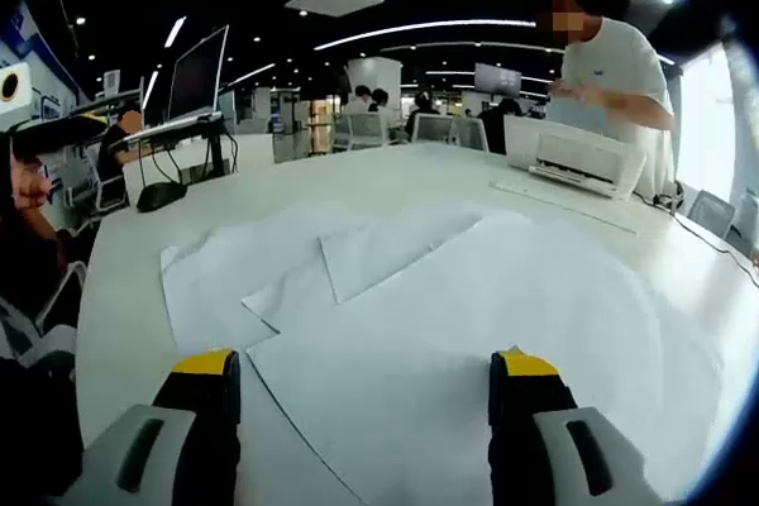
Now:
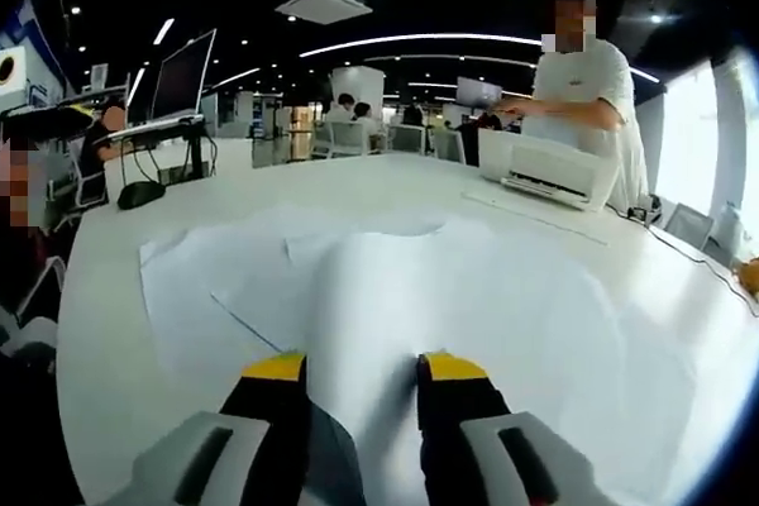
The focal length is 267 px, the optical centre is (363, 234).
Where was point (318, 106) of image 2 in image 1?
[336, 99]
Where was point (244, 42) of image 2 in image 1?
[257, 39]
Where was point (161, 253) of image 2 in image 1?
[183, 257]
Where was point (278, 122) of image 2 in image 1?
[297, 116]
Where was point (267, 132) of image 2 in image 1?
[286, 126]
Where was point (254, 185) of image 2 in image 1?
[278, 181]
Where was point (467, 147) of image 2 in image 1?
[489, 134]
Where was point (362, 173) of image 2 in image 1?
[387, 165]
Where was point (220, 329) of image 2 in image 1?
[249, 337]
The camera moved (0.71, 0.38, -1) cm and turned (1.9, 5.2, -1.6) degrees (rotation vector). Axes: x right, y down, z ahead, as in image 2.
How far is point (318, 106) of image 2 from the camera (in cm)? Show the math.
Match in image 1: (336, 99)
Lens distortion: too large to triangulate
Depth by eye ≈ 461.4 cm
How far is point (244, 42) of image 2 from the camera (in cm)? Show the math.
Match in image 1: (257, 39)
Lens distortion: too large to triangulate
Depth by eye ≈ 352.8 cm
